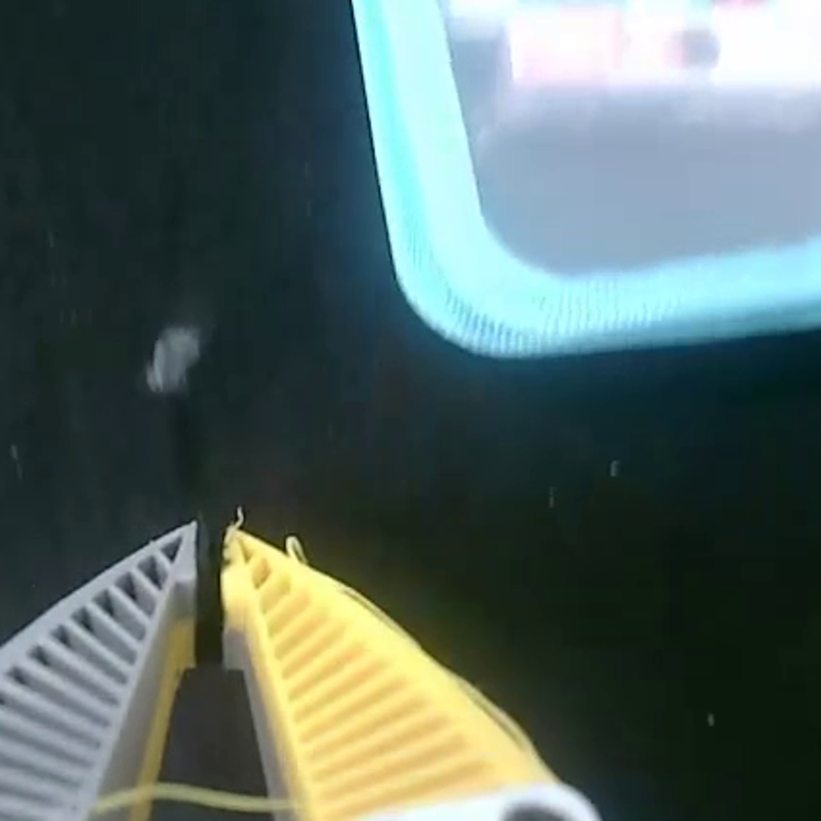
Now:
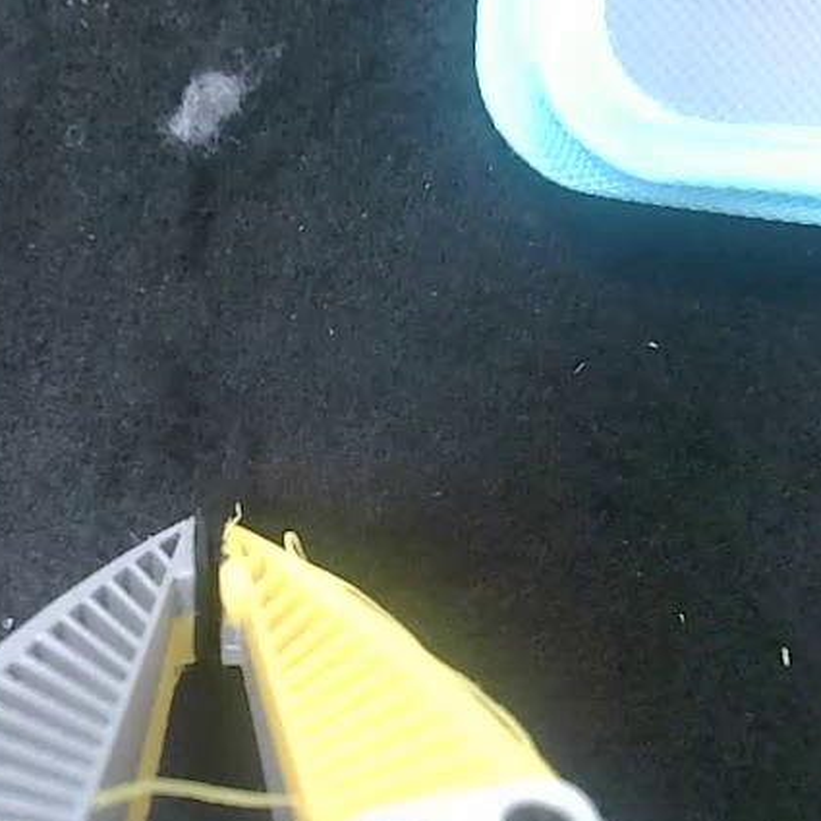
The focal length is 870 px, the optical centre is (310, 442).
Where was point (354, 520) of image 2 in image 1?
hidden
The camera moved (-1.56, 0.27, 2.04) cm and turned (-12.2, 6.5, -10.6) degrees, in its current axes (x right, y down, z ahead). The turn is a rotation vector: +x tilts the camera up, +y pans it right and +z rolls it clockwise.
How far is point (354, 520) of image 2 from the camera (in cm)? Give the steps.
In image 1: hidden, so can't triangulate
Depth: about 15.2 cm
